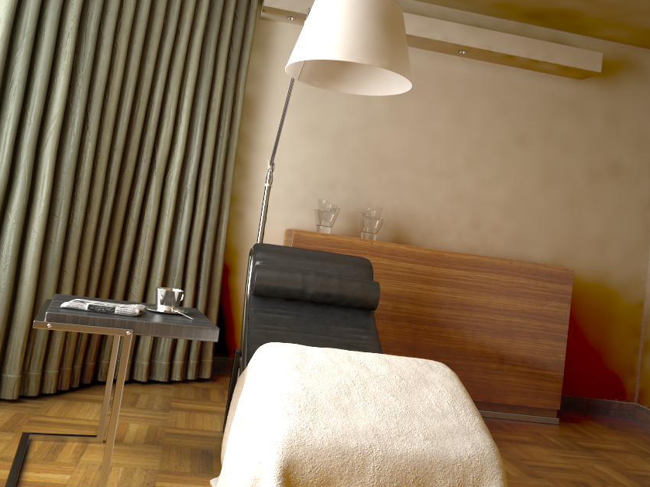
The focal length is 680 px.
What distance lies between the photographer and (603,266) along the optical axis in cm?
455

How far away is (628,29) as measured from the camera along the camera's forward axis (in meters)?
4.28

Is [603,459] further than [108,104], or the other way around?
[603,459]

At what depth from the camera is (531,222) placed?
4452mm

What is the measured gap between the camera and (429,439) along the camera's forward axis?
5.78 ft

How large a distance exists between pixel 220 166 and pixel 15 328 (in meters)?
1.38

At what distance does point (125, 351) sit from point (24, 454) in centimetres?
59

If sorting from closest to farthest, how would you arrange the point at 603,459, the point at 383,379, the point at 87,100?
the point at 383,379, the point at 87,100, the point at 603,459

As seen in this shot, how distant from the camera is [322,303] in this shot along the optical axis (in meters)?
3.03

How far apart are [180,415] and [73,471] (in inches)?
33.7

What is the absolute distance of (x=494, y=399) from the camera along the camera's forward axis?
3.96 m

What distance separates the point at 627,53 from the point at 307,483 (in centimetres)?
405

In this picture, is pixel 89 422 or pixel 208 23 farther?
pixel 208 23

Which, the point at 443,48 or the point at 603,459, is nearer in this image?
the point at 603,459

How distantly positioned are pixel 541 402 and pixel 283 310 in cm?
186

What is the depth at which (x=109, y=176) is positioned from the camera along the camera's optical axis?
326 centimetres

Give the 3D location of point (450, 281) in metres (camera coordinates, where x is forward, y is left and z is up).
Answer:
(3.90, -0.71, -0.21)

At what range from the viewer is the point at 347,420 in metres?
1.76

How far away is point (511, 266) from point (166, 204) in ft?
6.48

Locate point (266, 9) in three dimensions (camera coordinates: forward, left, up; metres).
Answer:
(3.96, 0.35, 1.39)

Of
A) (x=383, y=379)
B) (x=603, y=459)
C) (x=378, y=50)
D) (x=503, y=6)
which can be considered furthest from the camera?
(x=503, y=6)

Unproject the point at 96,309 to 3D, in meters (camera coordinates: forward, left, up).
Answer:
(2.16, 0.71, -0.20)

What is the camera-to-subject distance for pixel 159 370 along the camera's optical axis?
3.62 m
